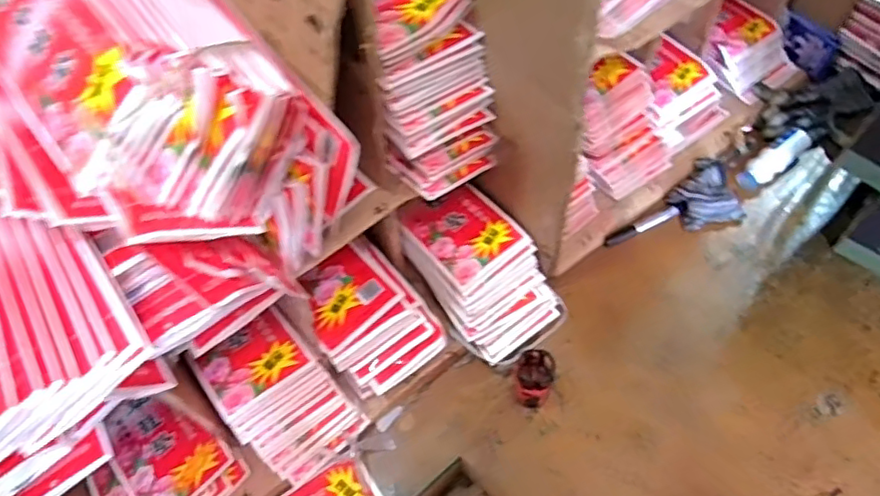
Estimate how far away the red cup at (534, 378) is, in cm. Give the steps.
Edges: (534, 348), (534, 408)
True size across the line of sight ≈ 7.7 cm
Apparent size = 408 − 348 = 60 px
Focal length ≈ 590 px
Depth = focal length × true size ÷ apparent size = 590 × 7.7 ÷ 60 = 75.7 cm
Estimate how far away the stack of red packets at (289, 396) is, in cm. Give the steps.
Edges: (228, 336), (330, 461)
True size across the line of sight ≈ 20.1 cm
Apparent size = √((330 − 228)² + (461 − 336)²) = 161 px
Depth = focal length × true size ÷ apparent size = 590 × 20.1 ÷ 161 = 73.7 cm
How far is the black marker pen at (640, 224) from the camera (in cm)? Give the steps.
Edges: (603, 245), (685, 204)
True size across the line of sight ≈ 14.2 cm
Apparent size = √((685 − 603)² + (245 − 204)²) = 92 px
Depth = focal length × true size ÷ apparent size = 590 × 14.2 ÷ 92 = 91.1 cm
